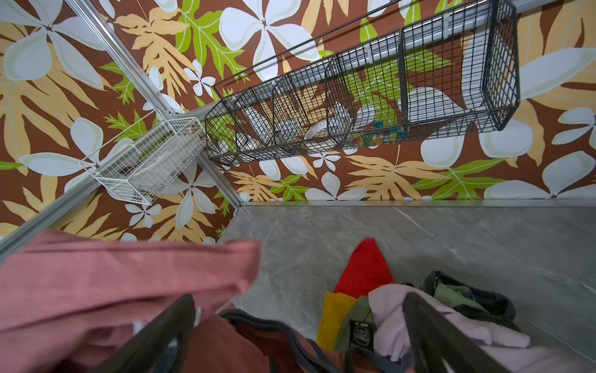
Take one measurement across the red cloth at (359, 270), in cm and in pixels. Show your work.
Actual size: about 12.0 cm
Edge pixels: (338, 281), (384, 258)
Apparent size = sqrt((384 - 338)^2 + (281 - 258)^2) = 51 px
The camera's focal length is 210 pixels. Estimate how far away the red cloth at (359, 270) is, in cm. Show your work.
Distance = focal length * actual size / apparent size = 210 * 12.0 / 51 = 49.4 cm
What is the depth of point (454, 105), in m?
0.41
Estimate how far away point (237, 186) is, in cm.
90.9
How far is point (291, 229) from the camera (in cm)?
70.2
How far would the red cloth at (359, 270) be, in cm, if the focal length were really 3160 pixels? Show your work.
Distance = focal length * actual size / apparent size = 3160 * 12.0 / 51 = 743.5 cm
